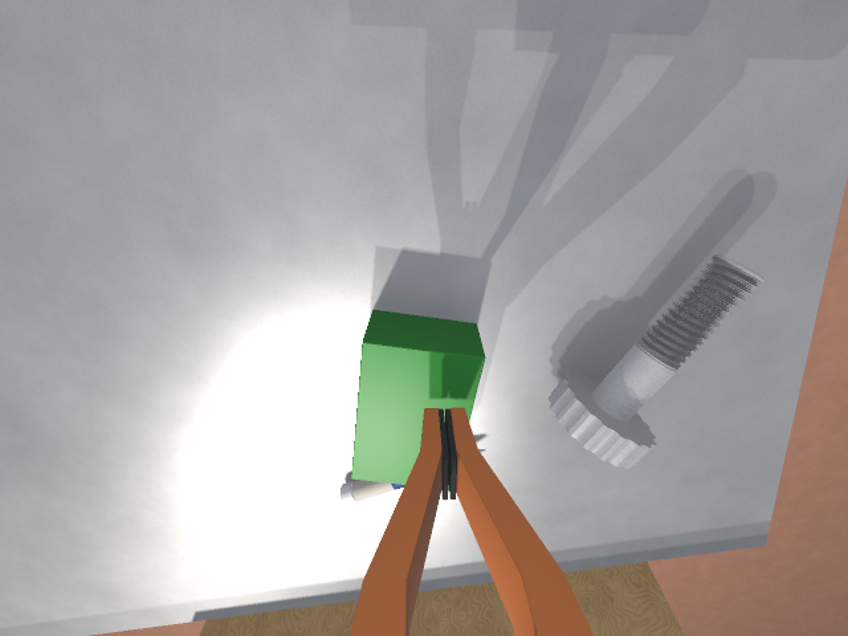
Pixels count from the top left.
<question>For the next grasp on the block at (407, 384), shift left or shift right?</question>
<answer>Left</answer>
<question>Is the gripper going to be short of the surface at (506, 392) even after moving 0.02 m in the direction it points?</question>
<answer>Yes</answer>
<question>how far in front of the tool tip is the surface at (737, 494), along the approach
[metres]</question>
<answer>Roughly 0.04 m</answer>
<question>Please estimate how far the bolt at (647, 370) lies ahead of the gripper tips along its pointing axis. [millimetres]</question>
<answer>Roughly 12 mm</answer>
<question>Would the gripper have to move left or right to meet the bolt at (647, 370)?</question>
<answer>Right</answer>
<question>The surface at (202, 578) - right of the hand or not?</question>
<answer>No</answer>
